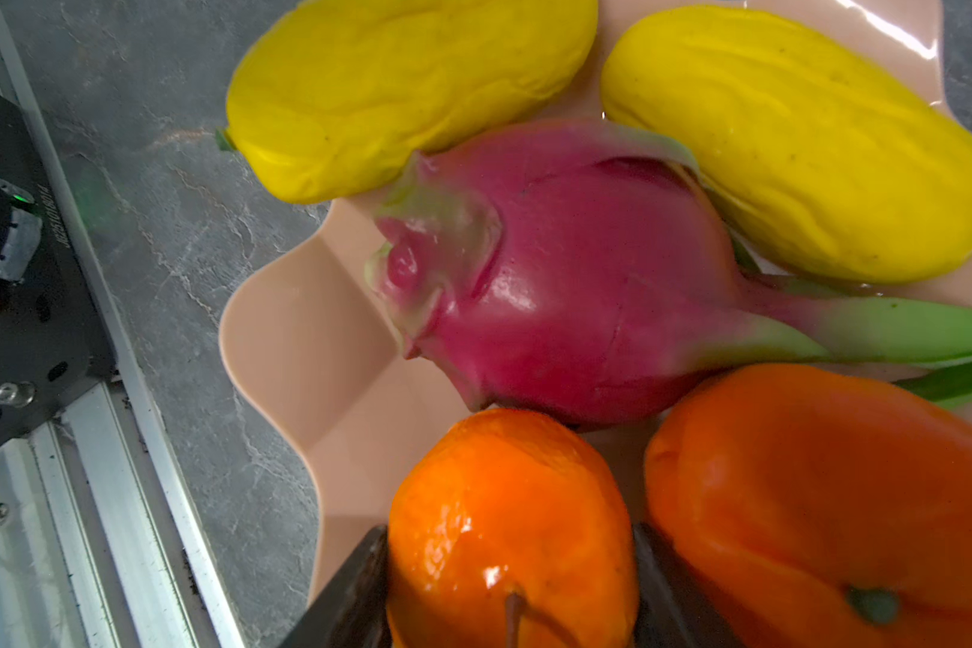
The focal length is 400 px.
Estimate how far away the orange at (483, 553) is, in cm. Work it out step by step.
Real span ≈ 5.0 cm
Endpoints: (390, 553), (632, 555)
Apparent span = √((632 - 390)² + (555 - 553)²) = 242 px
Distance from the camera = focal length · real span / apparent span = 400 · 5.0 / 242 = 8.3 cm
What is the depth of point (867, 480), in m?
0.071
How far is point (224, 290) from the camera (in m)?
0.204
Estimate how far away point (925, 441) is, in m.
0.073
